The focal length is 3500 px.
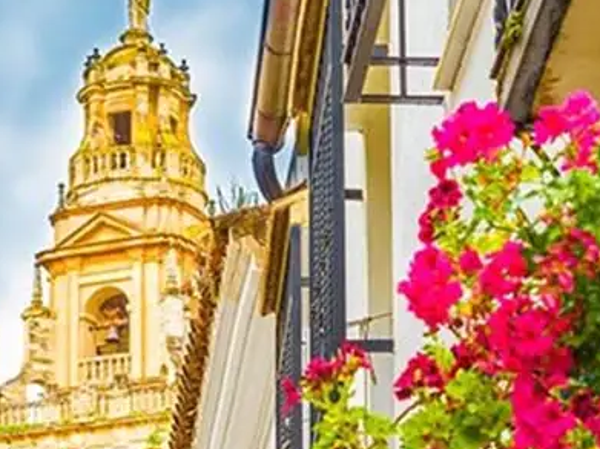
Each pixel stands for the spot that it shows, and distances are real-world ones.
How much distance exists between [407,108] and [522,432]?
7696mm

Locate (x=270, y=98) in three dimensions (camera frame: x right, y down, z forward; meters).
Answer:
(-0.16, -0.69, 19.34)

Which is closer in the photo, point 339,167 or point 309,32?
point 339,167

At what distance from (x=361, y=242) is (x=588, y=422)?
32.4ft

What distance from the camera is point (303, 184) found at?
761 inches

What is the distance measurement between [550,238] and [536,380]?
0.91ft

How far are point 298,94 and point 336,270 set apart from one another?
4.35 meters

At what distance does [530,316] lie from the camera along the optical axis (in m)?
6.26

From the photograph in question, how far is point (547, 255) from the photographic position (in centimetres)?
634

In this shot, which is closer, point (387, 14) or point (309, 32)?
point (387, 14)

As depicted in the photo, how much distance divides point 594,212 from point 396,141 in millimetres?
8263

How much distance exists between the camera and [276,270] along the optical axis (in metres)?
20.6

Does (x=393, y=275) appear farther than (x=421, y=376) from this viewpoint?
Yes

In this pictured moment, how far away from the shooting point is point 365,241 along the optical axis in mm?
16061

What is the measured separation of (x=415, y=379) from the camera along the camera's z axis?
721cm

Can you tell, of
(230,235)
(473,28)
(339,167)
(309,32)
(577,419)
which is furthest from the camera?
(230,235)

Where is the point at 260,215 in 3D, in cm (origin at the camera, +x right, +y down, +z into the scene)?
(-25, -6, 2174)

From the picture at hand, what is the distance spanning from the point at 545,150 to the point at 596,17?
64 centimetres

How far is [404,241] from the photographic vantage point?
13670 millimetres

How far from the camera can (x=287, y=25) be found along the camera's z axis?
59.5 ft

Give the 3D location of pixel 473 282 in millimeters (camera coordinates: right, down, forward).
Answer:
(334, 112, 6746)

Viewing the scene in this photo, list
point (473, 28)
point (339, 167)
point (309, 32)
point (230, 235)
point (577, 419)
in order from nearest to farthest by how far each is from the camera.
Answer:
point (577, 419) → point (473, 28) → point (339, 167) → point (309, 32) → point (230, 235)

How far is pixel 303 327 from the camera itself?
1842cm
